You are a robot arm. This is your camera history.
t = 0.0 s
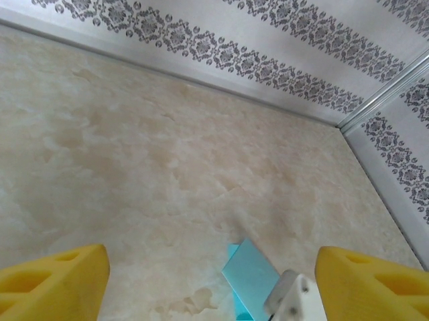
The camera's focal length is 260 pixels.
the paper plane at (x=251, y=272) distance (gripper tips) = 306 mm.
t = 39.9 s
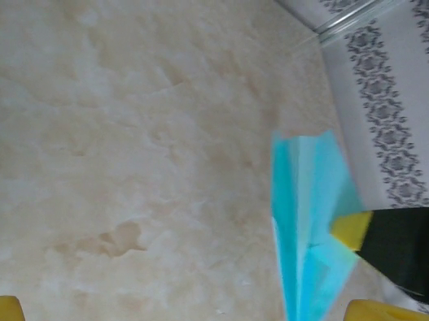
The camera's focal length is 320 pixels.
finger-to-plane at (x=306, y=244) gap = 191 mm.
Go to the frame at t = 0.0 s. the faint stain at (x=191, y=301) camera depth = 317 mm.
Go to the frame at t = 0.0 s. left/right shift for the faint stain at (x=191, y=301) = Left by 24 mm.
